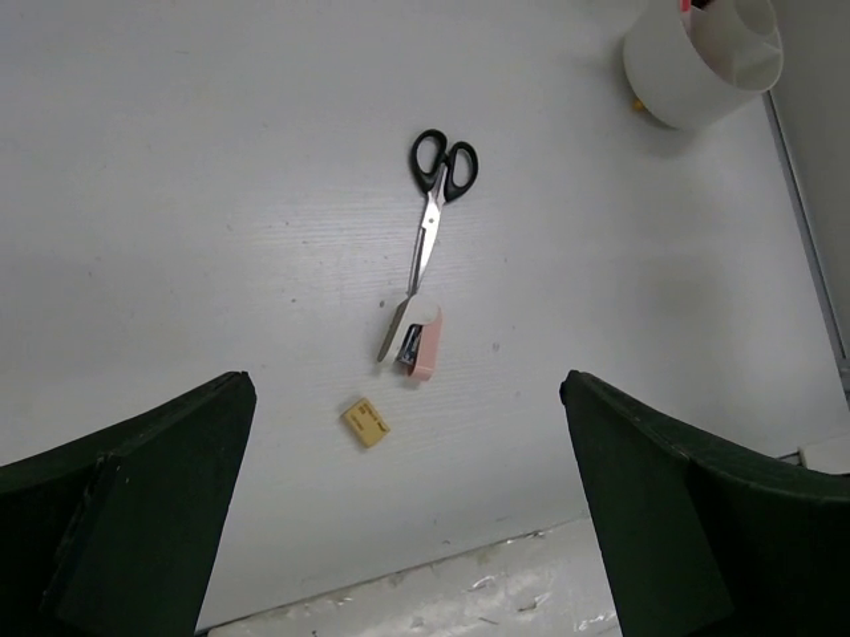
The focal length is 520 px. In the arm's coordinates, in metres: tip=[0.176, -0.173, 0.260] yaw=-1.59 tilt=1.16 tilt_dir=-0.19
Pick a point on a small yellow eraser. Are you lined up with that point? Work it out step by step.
Small yellow eraser: at (361, 417)
Spot straight below the gripper: (298, 424)
Gap right in the image ≈ 0.045 m
Gap up in the image ≈ 0.006 m
Image right, in the arm's axes = (cos(yaw), sin(yaw)) = (cos(-1.59), sin(-1.59)) = (-0.019, -1.000)
Image up, in the arm's axes = (-sin(yaw), cos(yaw)) = (1.000, -0.019)
Move = gap right * image right + gap up * image up = 0.045 * (-0.019, -1.000) + 0.006 * (1.000, -0.019) = (0.005, -0.045) m
New position = tip + move = (0.176, -0.173) + (0.005, -0.045) = (0.181, -0.218) m
Length of the move = sqrt(0.005^2 + (-0.045)^2) = 0.045 m
Lined up (within 0.02 m)? 0.045 >= 0.02, so no
